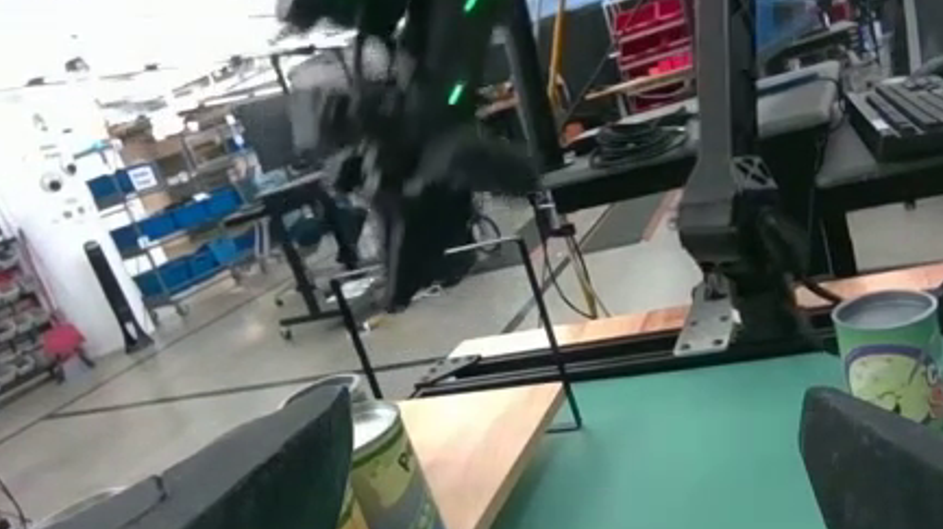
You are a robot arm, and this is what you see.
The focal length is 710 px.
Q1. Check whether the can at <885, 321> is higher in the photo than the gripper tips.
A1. Yes

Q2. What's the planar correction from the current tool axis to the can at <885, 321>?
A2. Right by 23.1 centimeters, then down by 11.9 centimeters

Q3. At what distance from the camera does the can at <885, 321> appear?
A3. 46.1 centimeters

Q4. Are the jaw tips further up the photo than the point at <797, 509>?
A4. Yes

